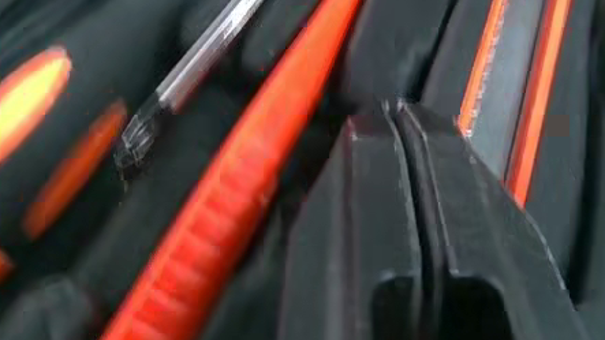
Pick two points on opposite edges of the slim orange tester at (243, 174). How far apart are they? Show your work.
Actual span ≈ 1.1 cm
Edge pixels: (215, 157), (272, 192)
Span in the image = √((272 − 215)² + (192 − 157)²) = 67 px
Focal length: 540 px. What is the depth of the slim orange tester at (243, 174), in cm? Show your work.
Distance from the camera = focal length × actual span ÷ span in the image = 540 × 1.1 ÷ 67 = 8.9 cm
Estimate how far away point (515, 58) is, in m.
0.11
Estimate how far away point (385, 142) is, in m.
0.07
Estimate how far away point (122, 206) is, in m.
0.09
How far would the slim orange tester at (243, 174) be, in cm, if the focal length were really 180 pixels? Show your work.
Distance from the camera = focal length × actual span ÷ span in the image = 180 × 1.1 ÷ 67 = 3.0 cm
